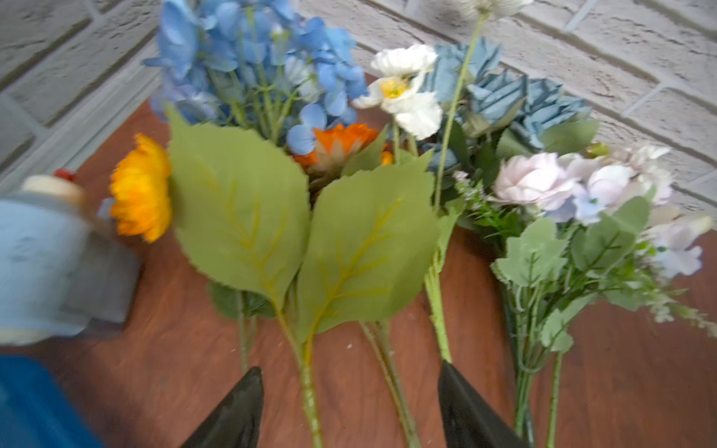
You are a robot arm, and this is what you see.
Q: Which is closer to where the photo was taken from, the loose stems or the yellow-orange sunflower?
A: yellow-orange sunflower
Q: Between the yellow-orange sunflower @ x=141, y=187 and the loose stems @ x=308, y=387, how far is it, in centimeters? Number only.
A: 15.7
